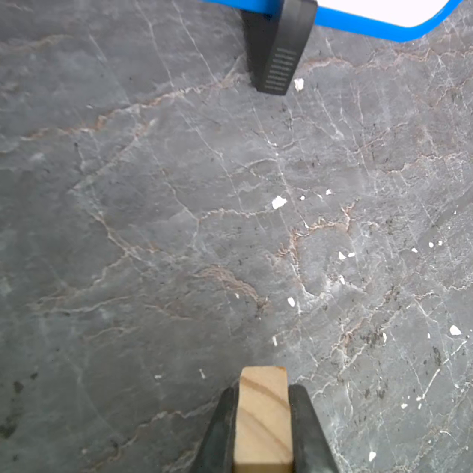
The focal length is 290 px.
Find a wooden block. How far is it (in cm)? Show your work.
Position in the image: (264, 455)
Opposite edges: (235, 440), (291, 440)
Size in pixels = 291 − 235 = 56 px
Real size ≈ 1.3 cm
Depth = focal length × real size ÷ size in pixels = 290 × 1.3 ÷ 56 = 6.7 cm
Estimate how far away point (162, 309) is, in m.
0.10
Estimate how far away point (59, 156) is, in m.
0.09
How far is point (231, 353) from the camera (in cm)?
10.4
